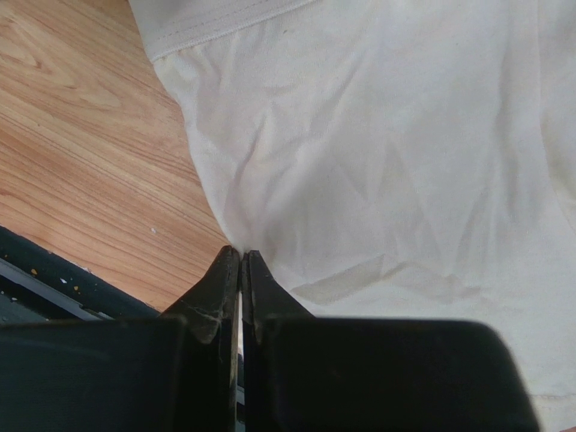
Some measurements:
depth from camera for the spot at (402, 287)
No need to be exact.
About 16 centimeters.
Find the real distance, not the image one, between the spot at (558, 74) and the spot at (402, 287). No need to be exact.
It's about 9 centimeters.
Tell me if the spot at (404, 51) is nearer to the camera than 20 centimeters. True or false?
True.
